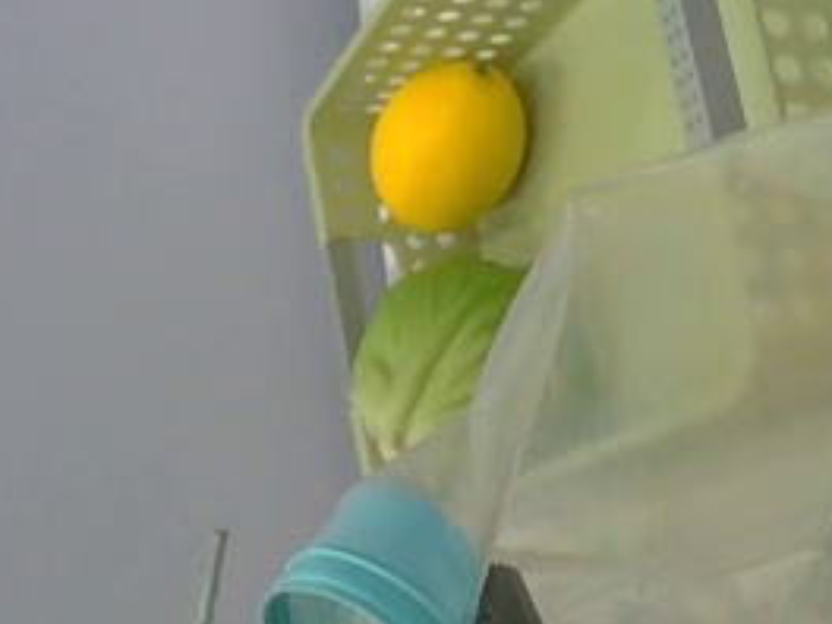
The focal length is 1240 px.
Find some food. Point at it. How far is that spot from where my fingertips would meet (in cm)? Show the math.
Where the fingertips would meet: at (474, 596), depth ≈ 14.9 cm
Food: at (449, 127), depth ≈ 52.7 cm
Ahead = object depth − fingertip depth = 52.7 − 14.9 = 37.8 cm
Right of the fingertips ≈ -2.6 cm
Down from the fingertips ≈ -14.9 cm
Total distance = √(ahead² + right² + down²) = √(37.8² + (-2.6)² + (-14.9)²) = 40.7 cm
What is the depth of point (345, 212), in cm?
59.3
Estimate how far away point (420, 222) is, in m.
0.564
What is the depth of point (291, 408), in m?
0.761
